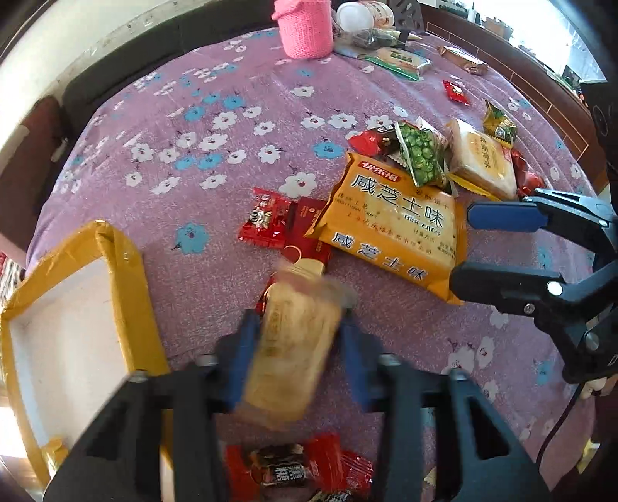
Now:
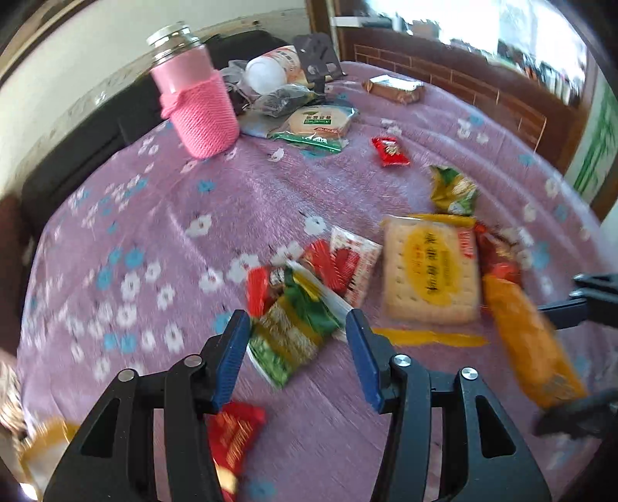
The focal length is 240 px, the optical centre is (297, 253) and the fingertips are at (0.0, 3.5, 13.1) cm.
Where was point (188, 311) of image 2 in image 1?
[289, 138]
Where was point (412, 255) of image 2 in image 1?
[472, 142]
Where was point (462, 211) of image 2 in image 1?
[505, 135]
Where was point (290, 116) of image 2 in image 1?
[377, 50]
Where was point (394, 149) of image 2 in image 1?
[460, 91]
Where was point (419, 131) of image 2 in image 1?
[478, 91]
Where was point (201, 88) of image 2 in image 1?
[316, 4]
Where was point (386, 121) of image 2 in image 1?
[453, 76]
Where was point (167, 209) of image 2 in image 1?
[270, 77]
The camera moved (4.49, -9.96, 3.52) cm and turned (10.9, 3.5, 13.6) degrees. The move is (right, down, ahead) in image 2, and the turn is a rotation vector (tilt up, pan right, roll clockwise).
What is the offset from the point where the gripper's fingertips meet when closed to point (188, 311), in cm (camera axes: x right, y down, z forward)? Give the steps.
In image 1: (289, 138)
Lens distortion: too large to triangulate
Depth by eye: about 16.5 cm
Right of the camera: about -8.3 cm
Down from the camera: about 4.3 cm
From the fingertips = (right, down, depth) - fingertips = (-8.3, 4.3, 16.5) - (0.0, 3.5, 13.1) = (-8.3, 0.8, 3.4) cm
Between the fingers? no
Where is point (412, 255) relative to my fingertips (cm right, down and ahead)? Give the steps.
In image 1: (472, 142)
Lens distortion: too large to triangulate
Depth by eye: about 14.1 cm
Right of the camera: about 7.4 cm
Down from the camera: about 0.1 cm
From the fingertips = (right, down, depth) - fingertips = (7.4, 0.1, 14.1) - (0.0, 3.5, 13.1) = (7.4, -3.4, 1.0) cm
Between the fingers? no
